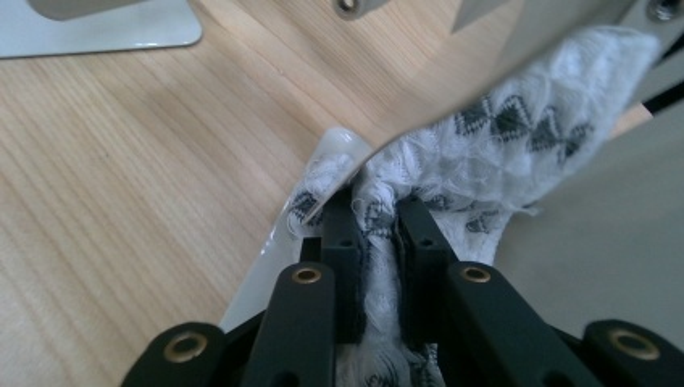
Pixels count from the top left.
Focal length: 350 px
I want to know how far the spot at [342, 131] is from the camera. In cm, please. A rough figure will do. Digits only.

15

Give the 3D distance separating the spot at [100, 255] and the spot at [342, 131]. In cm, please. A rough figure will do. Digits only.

9

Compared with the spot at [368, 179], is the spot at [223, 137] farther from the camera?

yes

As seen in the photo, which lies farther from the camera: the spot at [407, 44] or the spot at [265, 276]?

spot at [407, 44]

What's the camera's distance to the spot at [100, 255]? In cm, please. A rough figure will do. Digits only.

9

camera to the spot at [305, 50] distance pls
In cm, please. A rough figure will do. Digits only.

16

